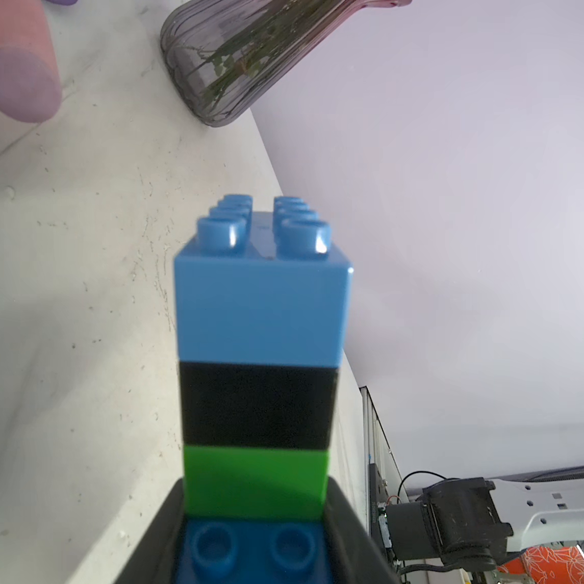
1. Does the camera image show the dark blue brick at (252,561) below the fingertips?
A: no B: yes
B
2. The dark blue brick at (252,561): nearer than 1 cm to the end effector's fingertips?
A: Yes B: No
B
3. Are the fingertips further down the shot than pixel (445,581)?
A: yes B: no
B
